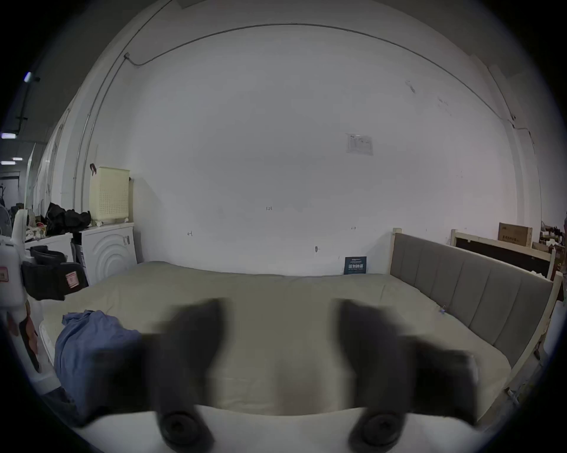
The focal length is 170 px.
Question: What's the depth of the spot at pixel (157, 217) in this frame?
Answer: 1194 mm

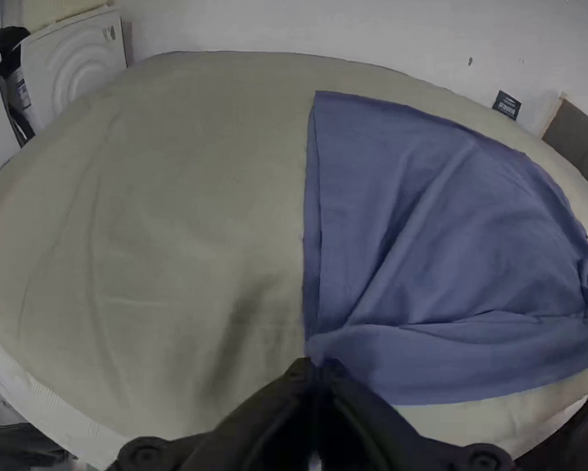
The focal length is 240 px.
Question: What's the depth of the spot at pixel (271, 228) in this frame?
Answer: 194 mm

